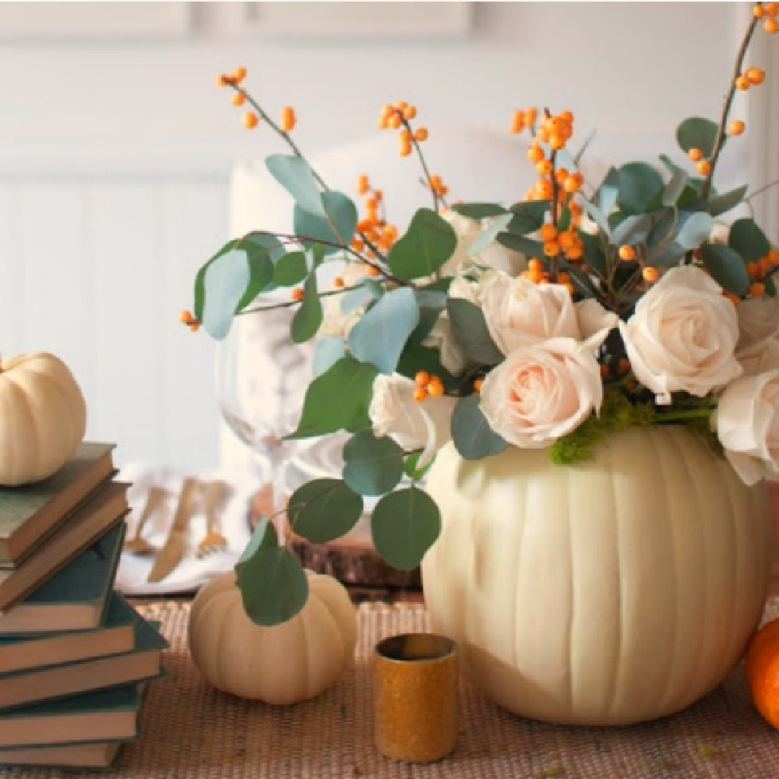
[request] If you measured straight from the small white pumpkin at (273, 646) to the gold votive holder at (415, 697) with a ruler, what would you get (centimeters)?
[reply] 10.6 centimeters.
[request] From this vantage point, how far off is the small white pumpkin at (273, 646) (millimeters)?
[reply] 1119 millimeters.
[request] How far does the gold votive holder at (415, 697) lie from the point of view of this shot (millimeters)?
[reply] 1055 millimeters.
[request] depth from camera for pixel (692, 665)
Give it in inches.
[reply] 42.4 inches.
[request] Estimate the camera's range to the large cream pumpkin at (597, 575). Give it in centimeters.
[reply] 104.7 centimeters.
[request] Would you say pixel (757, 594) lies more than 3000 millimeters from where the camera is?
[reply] No.
